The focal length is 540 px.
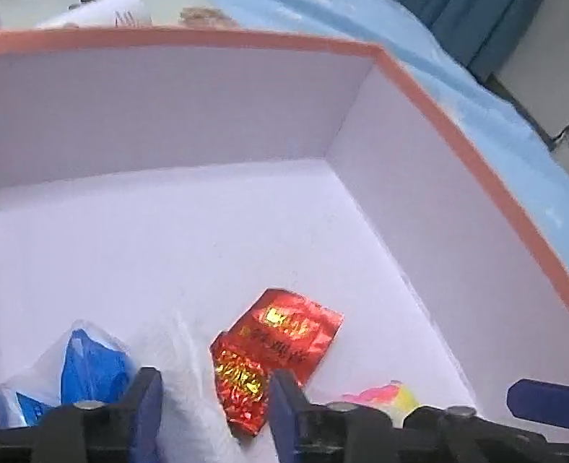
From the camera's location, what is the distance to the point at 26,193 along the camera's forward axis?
328mm

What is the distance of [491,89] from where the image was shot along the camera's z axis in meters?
2.177

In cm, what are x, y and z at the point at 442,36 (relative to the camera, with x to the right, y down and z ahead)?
(68.9, -82.5, 213.4)

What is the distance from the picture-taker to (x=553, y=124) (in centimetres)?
206.8

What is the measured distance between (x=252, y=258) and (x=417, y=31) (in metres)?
0.571

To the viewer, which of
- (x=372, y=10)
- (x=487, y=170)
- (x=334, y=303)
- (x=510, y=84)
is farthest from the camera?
(x=510, y=84)

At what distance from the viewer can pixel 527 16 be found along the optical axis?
6.482 ft

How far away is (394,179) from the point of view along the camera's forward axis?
0.403m

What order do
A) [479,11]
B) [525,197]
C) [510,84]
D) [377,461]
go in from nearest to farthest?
[377,461]
[525,197]
[479,11]
[510,84]

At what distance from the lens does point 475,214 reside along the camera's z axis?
342 millimetres

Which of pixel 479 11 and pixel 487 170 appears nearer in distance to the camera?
pixel 487 170

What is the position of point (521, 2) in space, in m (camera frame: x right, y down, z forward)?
(0.977, -0.918, 1.895)

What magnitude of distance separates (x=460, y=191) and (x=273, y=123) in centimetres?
14.6

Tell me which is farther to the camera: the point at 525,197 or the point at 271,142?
the point at 525,197

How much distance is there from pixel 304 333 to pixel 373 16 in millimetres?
574

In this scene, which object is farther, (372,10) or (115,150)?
(372,10)

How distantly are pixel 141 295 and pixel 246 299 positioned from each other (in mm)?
68

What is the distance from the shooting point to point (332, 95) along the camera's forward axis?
16.04 inches

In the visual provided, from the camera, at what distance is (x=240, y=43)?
1.089 ft

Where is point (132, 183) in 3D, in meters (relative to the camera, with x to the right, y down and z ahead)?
(-0.106, -0.034, 0.367)

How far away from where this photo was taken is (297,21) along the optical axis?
2.035ft

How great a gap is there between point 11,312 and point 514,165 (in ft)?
1.865

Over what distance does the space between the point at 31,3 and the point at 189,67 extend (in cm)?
26.9
